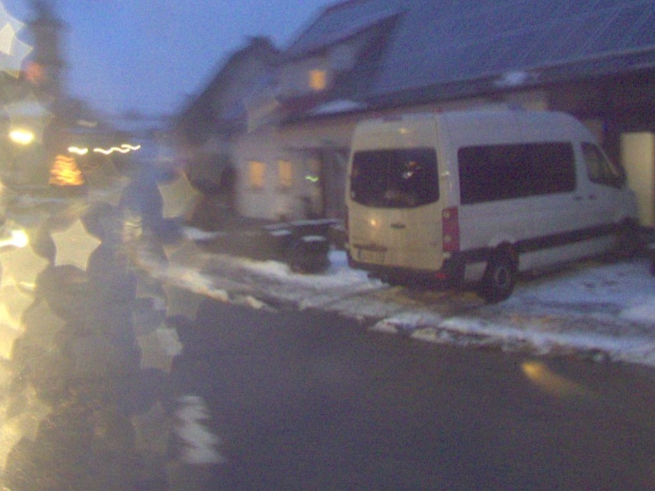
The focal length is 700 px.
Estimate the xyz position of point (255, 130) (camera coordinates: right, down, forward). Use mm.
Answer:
(-2723, -4190, 26144)

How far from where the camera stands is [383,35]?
22641 millimetres

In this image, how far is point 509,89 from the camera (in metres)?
15.4

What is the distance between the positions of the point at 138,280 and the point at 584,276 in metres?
7.71

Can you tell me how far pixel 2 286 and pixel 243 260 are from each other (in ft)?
15.5

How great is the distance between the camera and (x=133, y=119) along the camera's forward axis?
28.5m

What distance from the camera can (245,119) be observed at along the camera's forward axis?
25.3 meters

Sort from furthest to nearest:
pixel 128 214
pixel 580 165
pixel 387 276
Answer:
pixel 128 214, pixel 580 165, pixel 387 276

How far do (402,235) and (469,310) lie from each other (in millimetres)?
1280

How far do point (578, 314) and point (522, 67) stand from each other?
6.98m

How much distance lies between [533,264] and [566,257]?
0.89 metres

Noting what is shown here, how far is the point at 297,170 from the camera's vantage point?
75.3 feet

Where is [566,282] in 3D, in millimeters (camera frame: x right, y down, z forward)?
(3495, 503, 11335)

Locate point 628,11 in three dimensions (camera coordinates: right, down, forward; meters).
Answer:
(5.46, -4.21, 13.72)

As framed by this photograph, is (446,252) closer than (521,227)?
Yes

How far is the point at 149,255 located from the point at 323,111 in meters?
6.77

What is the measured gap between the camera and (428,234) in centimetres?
970

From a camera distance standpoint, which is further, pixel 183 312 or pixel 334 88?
pixel 183 312

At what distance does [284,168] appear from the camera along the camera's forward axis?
25132 millimetres

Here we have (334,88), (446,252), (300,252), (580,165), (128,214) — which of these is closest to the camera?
(446,252)

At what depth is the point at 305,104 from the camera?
73.7 feet

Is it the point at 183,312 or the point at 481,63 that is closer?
the point at 481,63

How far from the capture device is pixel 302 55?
75.7 feet
